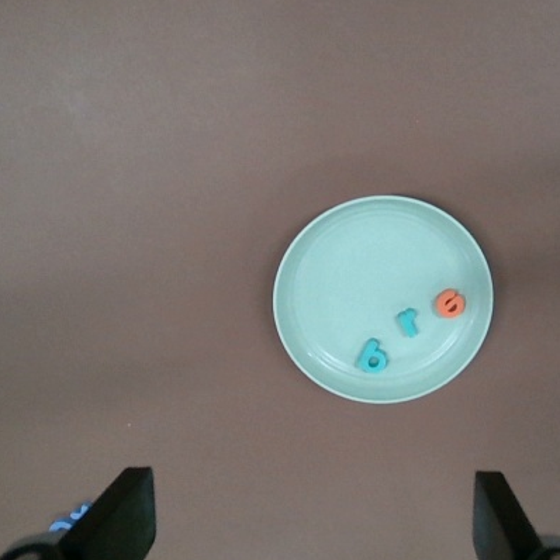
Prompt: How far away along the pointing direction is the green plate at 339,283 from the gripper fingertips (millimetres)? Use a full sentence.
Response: Ignoring sideways offset, the green plate at 339,283 is ahead of the fingertips along the gripper's axis by 349mm.

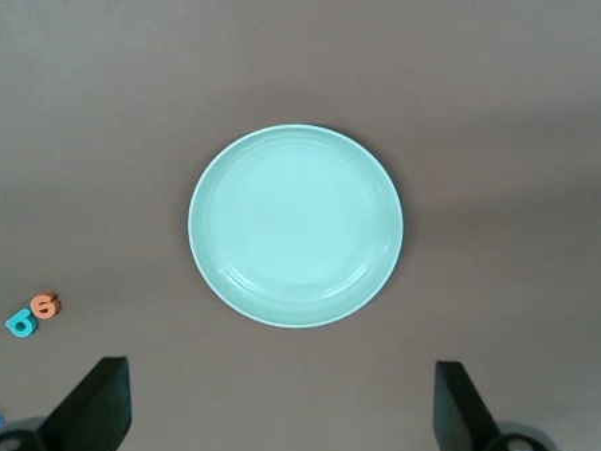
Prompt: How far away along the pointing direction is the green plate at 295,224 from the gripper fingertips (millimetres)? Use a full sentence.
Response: Ignoring sideways offset, the green plate at 295,224 is ahead of the fingertips along the gripper's axis by 338mm.

